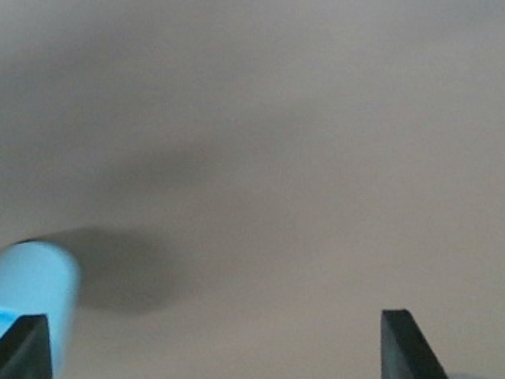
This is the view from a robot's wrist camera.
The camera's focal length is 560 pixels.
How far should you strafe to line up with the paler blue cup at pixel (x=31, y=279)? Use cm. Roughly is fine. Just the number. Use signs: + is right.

-13

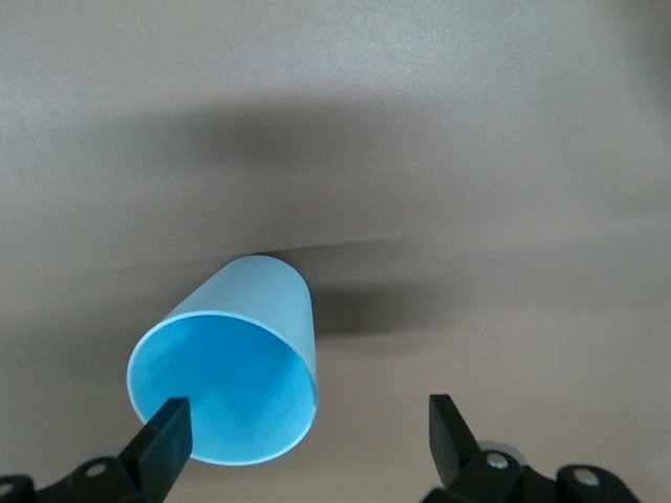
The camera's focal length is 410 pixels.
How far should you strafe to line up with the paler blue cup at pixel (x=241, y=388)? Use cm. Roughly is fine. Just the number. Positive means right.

-4

